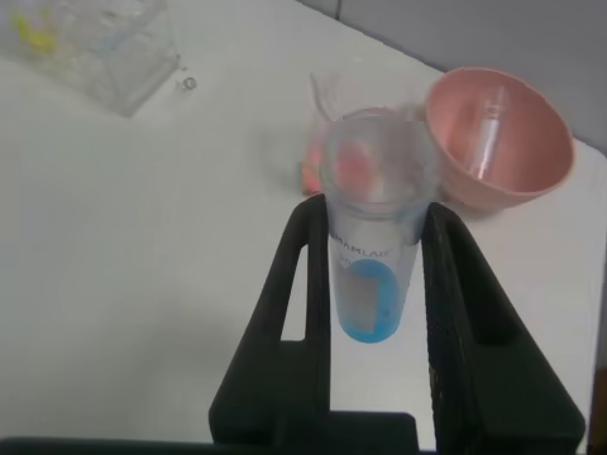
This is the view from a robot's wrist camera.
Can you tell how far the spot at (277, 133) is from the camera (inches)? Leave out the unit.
16
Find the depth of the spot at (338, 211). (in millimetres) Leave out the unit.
117
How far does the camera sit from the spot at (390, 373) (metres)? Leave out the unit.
0.32
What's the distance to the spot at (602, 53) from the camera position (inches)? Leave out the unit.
15
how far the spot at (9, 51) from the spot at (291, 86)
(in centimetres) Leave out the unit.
27
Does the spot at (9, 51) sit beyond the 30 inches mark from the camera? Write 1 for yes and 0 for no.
0
